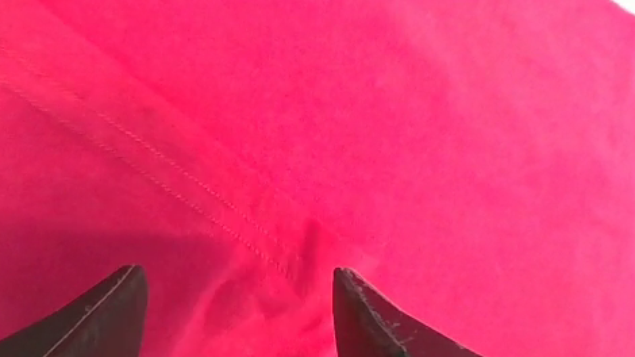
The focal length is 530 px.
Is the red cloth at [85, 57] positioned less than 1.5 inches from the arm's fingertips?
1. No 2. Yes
1.
